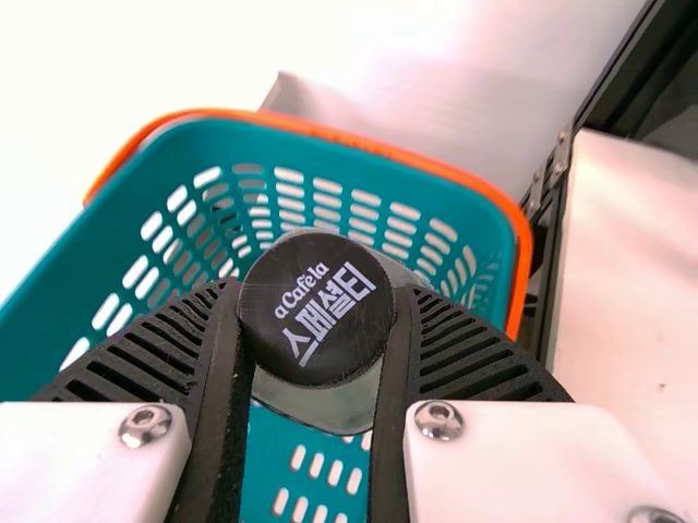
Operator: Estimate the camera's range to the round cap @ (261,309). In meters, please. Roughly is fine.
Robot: 0.11 m
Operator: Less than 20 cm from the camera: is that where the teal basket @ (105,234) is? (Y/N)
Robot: N
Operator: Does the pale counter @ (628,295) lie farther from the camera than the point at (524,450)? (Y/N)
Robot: Y
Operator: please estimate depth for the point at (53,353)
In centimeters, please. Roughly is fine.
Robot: 26 cm
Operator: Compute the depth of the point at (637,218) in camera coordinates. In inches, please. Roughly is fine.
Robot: 14 in
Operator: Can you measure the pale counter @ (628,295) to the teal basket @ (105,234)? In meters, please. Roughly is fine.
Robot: 0.37 m
